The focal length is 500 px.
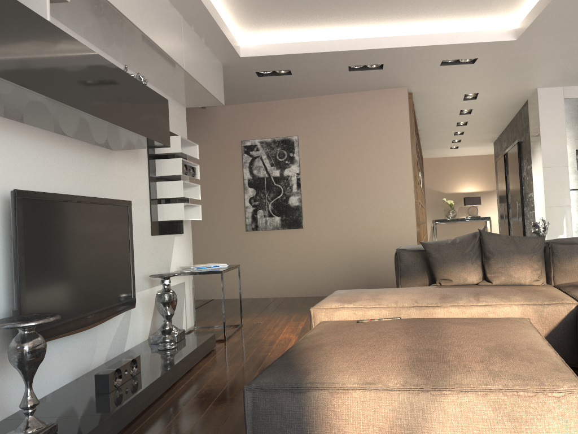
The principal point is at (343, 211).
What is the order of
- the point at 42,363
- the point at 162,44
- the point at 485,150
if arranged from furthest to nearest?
the point at 485,150
the point at 162,44
the point at 42,363

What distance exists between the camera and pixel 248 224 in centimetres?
634

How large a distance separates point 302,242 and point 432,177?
7.54 m

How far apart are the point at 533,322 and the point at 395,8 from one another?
9.28 feet

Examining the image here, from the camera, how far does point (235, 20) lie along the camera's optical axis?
14.1 ft

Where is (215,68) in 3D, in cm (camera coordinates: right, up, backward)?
(-118, 132, -457)

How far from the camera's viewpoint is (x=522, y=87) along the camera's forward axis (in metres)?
6.34

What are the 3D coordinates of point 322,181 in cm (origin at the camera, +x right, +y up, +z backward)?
(-26, 38, -621)

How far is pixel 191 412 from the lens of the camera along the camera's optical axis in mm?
2442

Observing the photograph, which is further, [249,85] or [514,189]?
[514,189]

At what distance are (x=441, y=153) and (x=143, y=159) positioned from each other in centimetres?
945

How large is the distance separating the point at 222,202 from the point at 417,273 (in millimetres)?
3584

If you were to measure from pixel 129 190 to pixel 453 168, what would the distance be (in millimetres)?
10577

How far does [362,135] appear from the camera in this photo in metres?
6.12

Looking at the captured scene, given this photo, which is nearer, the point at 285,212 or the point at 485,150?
the point at 285,212

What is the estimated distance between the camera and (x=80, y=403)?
7.65 ft

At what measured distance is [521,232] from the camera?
7968mm

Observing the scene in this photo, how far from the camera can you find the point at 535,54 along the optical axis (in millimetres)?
5063

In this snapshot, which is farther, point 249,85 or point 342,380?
point 249,85

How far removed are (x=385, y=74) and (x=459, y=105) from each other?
2071 mm

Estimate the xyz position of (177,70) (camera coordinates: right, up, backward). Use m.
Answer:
(-1.25, 1.06, -3.73)

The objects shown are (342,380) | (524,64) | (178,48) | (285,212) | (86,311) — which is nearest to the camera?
(342,380)

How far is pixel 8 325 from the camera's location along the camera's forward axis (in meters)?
1.83
